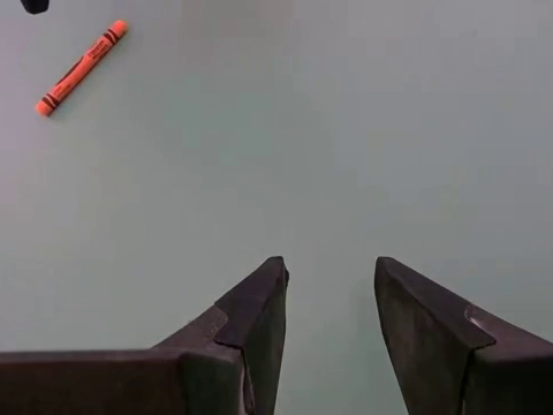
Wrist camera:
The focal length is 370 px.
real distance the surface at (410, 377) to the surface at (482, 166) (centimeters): 12.0
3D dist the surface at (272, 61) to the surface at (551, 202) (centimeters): 16.2
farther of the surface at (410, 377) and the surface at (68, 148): surface at (68, 148)
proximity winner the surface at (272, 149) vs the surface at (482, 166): surface at (482, 166)
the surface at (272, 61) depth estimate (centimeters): 22.3
